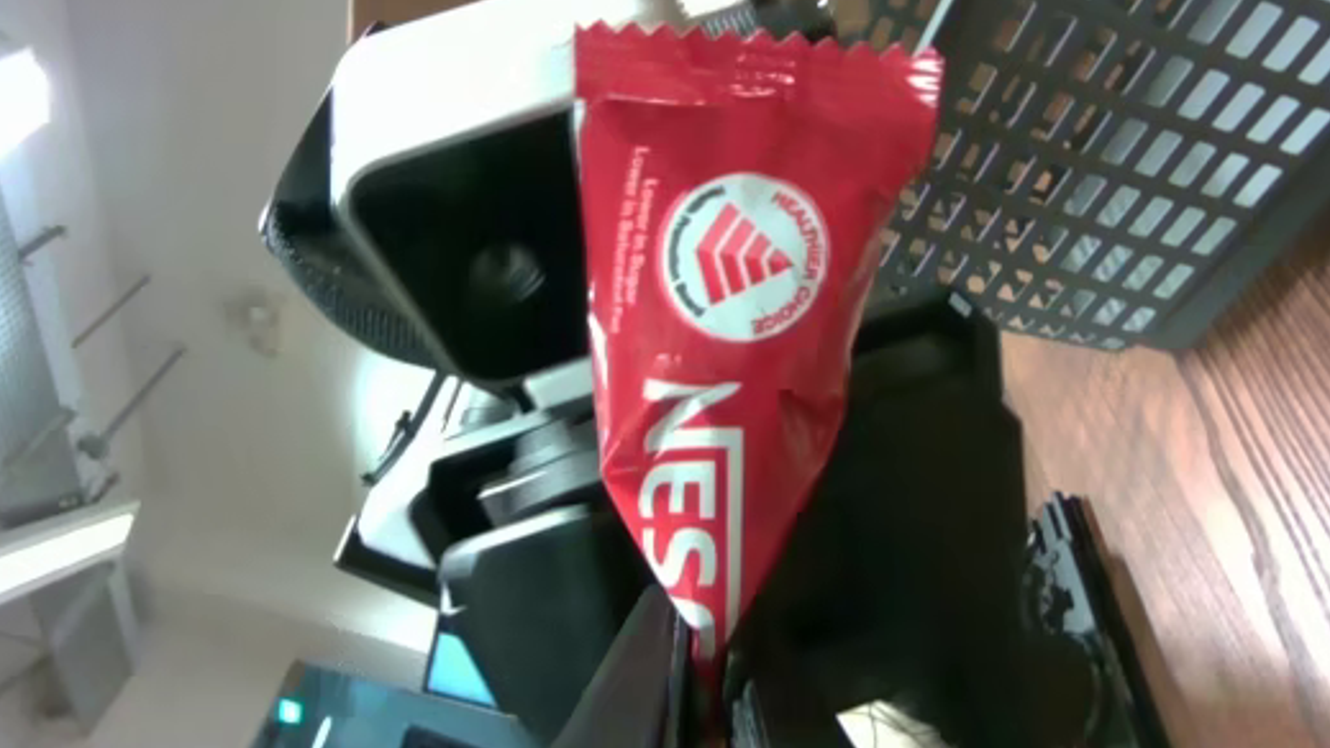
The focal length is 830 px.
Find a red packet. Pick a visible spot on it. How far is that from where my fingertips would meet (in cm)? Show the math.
Where the fingertips would meet: at (705, 620), depth ~ 9.5 cm
Red packet: at (752, 137), depth ~ 7.5 cm
Forward = object depth - fingertip depth = 7.5 - 9.5 = -2.0 cm
Right of the fingertips ~ 0.4 cm
Down from the fingertips ~ -5.1 cm
Total distance = sqrt(forward**2 + right**2 + down**2) = sqrt((-2.0)**2 + 0.4**2 + (-5.1)**2) = 5.5 cm
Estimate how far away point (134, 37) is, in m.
2.569
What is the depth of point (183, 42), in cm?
257.9
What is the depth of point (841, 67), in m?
0.077
